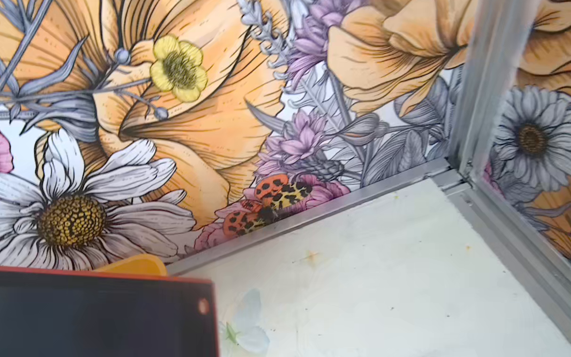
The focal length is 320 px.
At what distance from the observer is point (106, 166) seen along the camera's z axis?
0.387 m

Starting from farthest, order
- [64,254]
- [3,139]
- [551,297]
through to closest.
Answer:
[64,254] > [551,297] > [3,139]

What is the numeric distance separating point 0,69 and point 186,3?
0.192m

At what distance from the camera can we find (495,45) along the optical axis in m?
0.411

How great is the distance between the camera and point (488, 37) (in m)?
0.412

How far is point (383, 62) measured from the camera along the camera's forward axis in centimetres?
42.2

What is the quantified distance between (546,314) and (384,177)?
0.879ft

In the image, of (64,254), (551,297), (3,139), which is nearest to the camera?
(3,139)

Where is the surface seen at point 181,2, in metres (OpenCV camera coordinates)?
(-0.103, -0.155, 0.319)

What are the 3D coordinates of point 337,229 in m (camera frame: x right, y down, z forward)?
(0.072, 0.072, 0.462)

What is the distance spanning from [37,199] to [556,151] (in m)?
0.621

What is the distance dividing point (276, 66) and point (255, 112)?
0.056m

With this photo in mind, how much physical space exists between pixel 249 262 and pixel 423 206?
25.6 cm

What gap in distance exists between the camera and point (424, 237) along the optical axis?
43.1 centimetres

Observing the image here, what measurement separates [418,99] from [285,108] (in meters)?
0.193

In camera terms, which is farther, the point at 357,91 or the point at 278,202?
the point at 278,202

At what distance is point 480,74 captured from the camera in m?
0.438

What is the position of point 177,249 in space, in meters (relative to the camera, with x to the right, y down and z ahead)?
(-0.182, 0.113, 0.503)

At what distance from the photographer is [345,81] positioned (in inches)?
16.58

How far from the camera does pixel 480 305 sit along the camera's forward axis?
1.181 ft

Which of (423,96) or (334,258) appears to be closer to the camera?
(334,258)

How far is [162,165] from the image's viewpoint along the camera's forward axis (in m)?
0.410

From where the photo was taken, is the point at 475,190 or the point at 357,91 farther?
the point at 475,190
